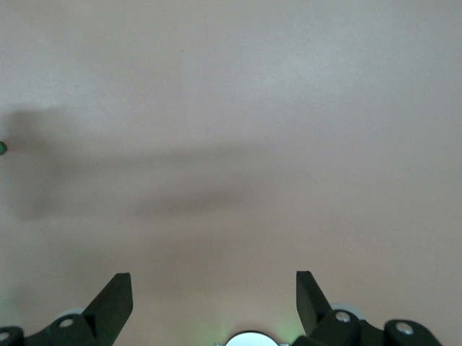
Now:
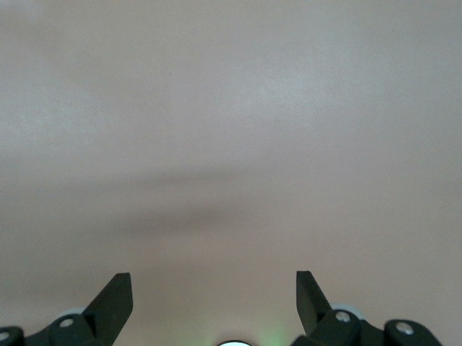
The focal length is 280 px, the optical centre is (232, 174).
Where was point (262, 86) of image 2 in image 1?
[284, 62]
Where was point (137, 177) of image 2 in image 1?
[149, 164]
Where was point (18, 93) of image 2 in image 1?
[21, 74]
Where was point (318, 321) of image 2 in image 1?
on the gripper
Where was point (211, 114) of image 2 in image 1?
[226, 95]
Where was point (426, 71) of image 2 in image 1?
out of view
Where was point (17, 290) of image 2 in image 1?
[34, 275]
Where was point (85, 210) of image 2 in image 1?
[96, 198]
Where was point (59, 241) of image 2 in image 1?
[72, 228]
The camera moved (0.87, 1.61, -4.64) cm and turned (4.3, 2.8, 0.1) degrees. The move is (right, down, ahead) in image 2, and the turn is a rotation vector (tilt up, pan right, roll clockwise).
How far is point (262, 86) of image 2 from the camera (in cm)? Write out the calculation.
In image 1: (284, 62)
Lens distortion: small
With the camera's turn undone = (284, 62) rotated by (-4.3, -2.8, -0.1) degrees = (269, 86)
Disparity in x = 269 - 262 = 7 px, too small to triangulate
Estimated depth ≈ 60.1 cm
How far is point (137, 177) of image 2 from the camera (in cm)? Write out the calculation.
In image 1: (149, 164)
Lens distortion: small
With the camera's turn undone = (149, 164) rotated by (-4.3, -2.8, -0.1) degrees = (134, 185)
Disparity in y = 185 - 177 = 8 px, too small to triangulate
Estimated depth ≈ 65.0 cm
